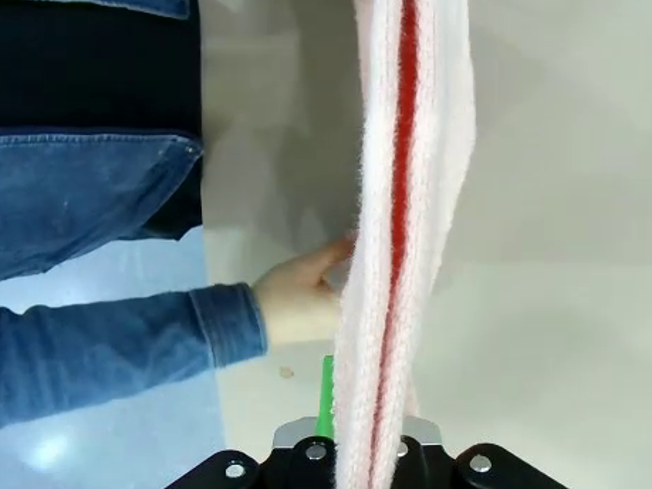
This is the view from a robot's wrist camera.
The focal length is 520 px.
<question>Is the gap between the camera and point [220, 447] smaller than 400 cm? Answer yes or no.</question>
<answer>yes</answer>
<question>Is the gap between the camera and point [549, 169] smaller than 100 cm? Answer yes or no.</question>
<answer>yes</answer>
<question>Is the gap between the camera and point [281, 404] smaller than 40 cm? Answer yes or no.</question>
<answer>no</answer>
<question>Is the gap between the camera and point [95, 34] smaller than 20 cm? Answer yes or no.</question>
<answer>no</answer>
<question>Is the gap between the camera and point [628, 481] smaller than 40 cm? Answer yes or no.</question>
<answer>no</answer>
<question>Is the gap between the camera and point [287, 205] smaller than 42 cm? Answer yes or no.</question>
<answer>no</answer>
